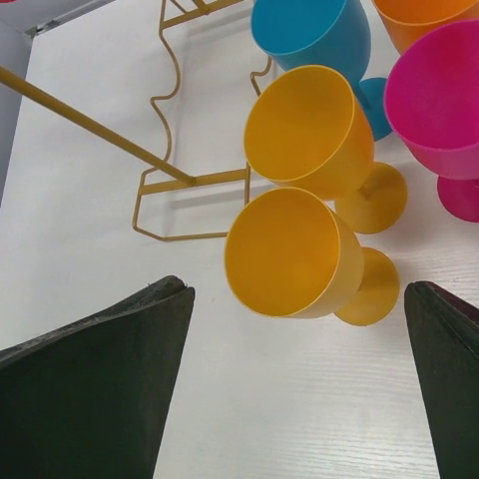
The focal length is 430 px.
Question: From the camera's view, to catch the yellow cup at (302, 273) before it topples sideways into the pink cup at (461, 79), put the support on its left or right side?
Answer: Right.

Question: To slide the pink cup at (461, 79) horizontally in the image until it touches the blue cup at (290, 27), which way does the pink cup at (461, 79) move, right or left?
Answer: Left.

